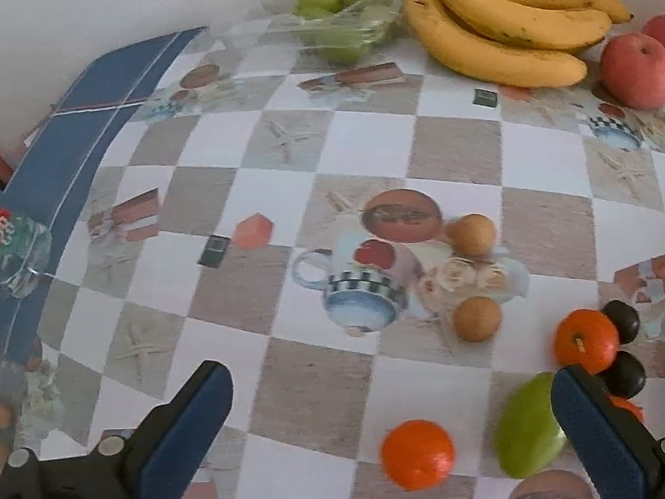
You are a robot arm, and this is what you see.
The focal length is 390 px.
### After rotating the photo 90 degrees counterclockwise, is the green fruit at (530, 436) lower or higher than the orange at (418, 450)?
higher

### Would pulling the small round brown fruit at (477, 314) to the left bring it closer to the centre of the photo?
yes

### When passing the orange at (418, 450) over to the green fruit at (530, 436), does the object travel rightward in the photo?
yes

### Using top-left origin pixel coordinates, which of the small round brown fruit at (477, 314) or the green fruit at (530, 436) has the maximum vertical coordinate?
the green fruit

